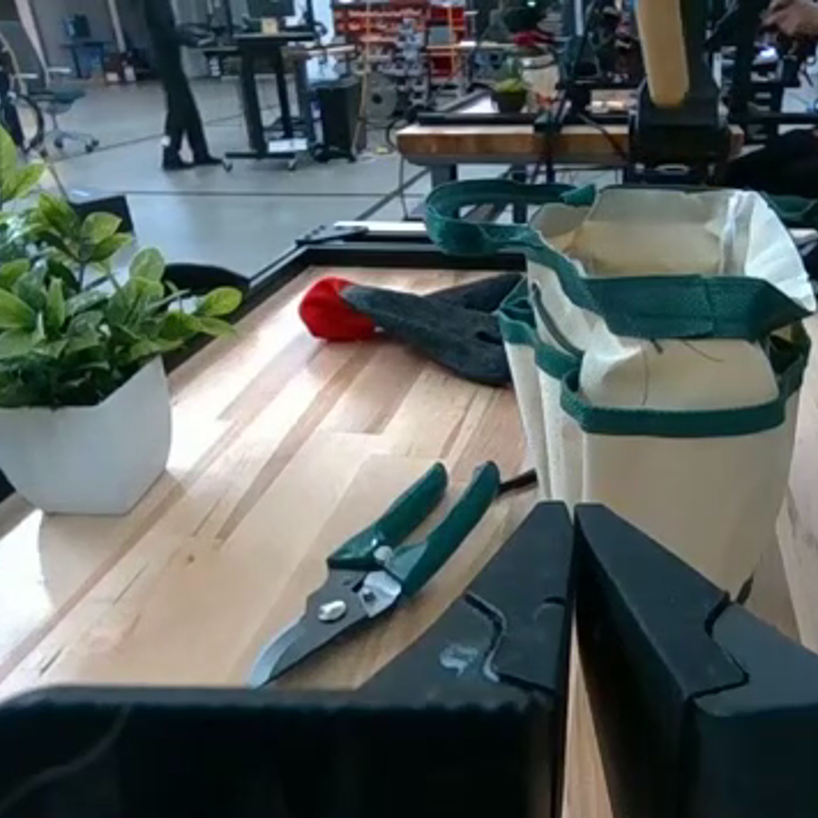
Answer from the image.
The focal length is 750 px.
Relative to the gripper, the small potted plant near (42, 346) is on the left.
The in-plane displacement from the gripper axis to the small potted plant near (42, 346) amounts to 20.9 cm to the left and 2.3 cm down.
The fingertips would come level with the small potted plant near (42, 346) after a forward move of 21.1 cm.
